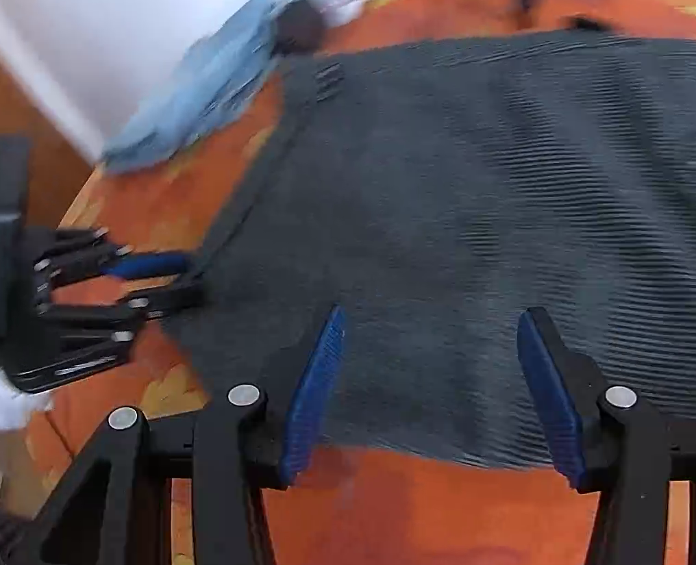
Along the camera's depth axis, how much farther is the point at 162,31 than the pants @ 559,201? Round it.
~19 in.
Say the depth of the point at 479,503. Round it.
~6 in.
What's the range from the camera to the point at 62,222? Round it.
~22 in.
How far apart, point to point, are the pants @ 559,201 and the point at 162,31? Round it.
~32 in.
The point at 503,409 closer than the point at 107,187? Reply YES or NO.
YES.
Along the viewing direction, how far away is the point at 180,359? Round it.
~11 in.
